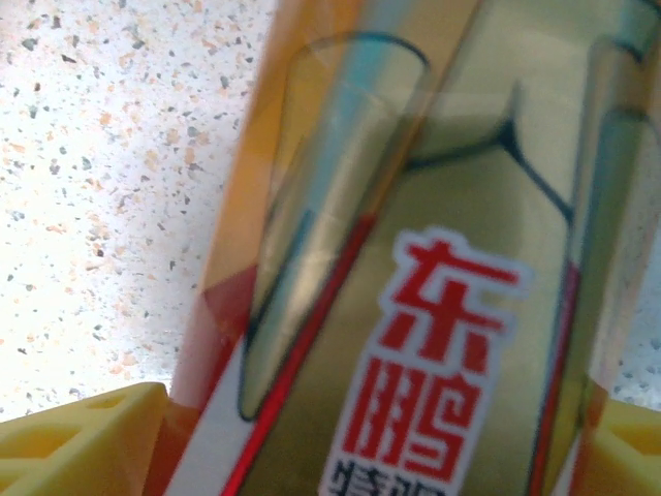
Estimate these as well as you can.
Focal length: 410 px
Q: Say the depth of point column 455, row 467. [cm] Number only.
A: 5.6
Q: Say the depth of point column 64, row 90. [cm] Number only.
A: 11.2
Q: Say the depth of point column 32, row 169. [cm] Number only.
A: 11.5
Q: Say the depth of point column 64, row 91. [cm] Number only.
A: 11.2
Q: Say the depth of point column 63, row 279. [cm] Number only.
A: 11.7
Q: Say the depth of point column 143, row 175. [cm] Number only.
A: 11.2
